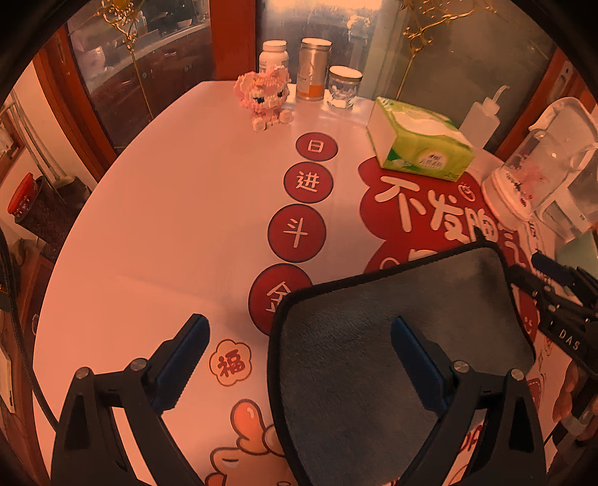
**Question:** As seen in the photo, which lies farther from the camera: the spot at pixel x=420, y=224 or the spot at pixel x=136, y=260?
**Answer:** the spot at pixel x=420, y=224

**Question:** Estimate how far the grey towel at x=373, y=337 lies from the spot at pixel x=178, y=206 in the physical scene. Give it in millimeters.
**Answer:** 231 mm

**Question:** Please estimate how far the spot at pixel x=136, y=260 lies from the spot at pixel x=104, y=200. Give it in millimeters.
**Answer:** 128 mm

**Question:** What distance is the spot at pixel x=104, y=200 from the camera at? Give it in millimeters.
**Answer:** 224 mm

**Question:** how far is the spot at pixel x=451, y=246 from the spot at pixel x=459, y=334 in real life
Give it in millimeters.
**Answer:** 108 mm

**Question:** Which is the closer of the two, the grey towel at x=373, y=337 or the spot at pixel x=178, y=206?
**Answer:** the grey towel at x=373, y=337

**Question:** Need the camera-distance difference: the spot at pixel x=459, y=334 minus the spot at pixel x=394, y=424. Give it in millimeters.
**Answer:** 38 mm

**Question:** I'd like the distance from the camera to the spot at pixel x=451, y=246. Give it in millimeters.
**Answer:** 230 mm

